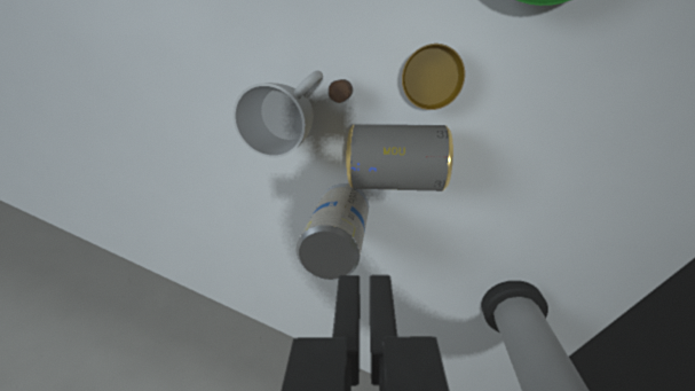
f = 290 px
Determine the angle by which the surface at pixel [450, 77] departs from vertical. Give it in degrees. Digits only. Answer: 90
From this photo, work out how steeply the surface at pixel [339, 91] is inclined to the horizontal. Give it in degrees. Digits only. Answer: 0
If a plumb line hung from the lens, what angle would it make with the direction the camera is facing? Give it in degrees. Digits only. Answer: 25
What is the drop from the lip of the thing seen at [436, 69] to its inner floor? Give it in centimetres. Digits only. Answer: 1.7
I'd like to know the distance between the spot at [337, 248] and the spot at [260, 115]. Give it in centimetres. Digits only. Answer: 19.2
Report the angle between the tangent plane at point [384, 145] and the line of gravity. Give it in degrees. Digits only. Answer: 53
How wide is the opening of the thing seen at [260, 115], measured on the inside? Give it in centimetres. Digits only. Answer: 7.2
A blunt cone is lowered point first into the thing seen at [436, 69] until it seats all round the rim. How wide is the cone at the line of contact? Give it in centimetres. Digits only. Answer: 6.4
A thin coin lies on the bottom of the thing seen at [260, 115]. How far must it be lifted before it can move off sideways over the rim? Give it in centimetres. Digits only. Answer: 5.4
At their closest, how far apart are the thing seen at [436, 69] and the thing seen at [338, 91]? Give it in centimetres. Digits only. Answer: 5.7
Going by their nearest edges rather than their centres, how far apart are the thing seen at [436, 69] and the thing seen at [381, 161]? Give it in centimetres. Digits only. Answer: 1.6
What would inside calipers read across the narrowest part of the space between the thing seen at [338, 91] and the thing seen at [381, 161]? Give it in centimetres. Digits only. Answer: 2.7
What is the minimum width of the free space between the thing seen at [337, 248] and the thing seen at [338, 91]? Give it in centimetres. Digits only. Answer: 10.6
